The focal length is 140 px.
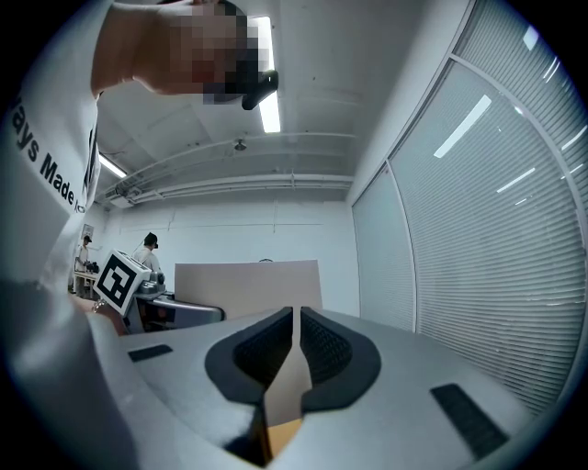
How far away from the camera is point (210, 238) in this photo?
254.6cm

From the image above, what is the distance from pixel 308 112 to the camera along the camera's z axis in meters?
1.945

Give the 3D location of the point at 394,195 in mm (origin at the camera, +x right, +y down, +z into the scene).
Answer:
(1029, -416, 1230)

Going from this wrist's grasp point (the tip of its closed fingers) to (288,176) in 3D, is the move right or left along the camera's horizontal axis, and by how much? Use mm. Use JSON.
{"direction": "left", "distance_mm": 98}

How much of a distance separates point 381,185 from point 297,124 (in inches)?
75.46

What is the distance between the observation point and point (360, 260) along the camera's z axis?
2028 millimetres

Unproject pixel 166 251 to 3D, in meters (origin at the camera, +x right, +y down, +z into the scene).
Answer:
(-2.889, 0.380, 2.450)

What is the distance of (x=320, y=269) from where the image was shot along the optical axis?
228.2cm

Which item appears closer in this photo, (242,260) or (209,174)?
(242,260)

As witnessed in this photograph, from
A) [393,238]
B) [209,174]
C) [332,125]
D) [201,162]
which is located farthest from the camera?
[209,174]

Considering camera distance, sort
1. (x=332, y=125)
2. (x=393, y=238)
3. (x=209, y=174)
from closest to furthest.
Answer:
(x=393, y=238) → (x=332, y=125) → (x=209, y=174)

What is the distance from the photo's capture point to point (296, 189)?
9.445 feet

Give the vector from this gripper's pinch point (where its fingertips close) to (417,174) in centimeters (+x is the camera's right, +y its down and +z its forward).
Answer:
(102.5, -55.6, 77.2)

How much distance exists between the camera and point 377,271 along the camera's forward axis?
1.540m

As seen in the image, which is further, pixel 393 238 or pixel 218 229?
pixel 218 229

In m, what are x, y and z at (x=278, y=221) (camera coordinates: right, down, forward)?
(-0.313, -0.257, 2.624)

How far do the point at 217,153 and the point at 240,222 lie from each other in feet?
5.313

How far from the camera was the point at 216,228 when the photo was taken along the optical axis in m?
2.613

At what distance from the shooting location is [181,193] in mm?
2391

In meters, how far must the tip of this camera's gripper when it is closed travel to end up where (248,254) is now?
2.480

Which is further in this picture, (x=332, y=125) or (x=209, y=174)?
(x=209, y=174)

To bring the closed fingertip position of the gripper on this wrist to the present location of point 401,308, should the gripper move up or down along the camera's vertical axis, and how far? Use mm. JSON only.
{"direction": "down", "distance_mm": 644}

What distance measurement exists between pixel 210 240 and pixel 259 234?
40.53 inches

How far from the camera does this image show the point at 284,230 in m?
2.558

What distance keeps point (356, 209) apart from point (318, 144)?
1.522 meters

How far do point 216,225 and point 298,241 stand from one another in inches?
67.58

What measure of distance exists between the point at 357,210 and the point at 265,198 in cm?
180.7
